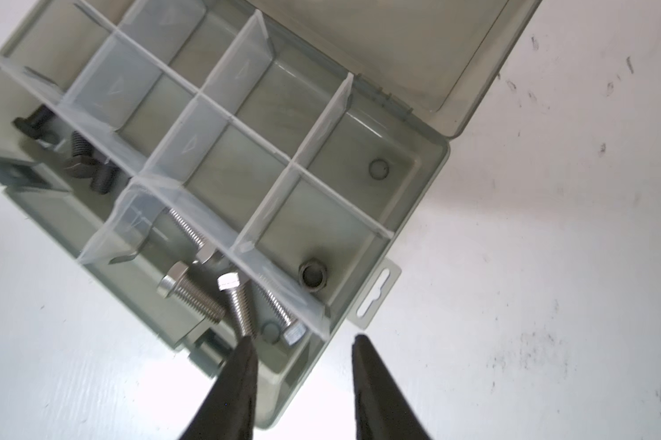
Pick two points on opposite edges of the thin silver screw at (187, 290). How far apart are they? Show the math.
Real span ≈ 4.9 cm
Endpoints: (166, 274), (222, 318)
Span in pixels = sqrt((222 - 166)^2 + (318 - 274)^2) = 71 px
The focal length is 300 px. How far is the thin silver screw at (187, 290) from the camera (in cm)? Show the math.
Distance from the camera = focal length * real span / span in pixels = 300 * 4.9 / 71 = 20.7 cm
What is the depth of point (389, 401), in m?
0.067
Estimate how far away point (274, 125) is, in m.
0.241
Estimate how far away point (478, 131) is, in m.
0.232
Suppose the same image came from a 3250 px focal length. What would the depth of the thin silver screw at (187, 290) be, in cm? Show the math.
Distance from the camera = focal length * real span / span in pixels = 3250 * 4.9 / 71 = 224.3 cm
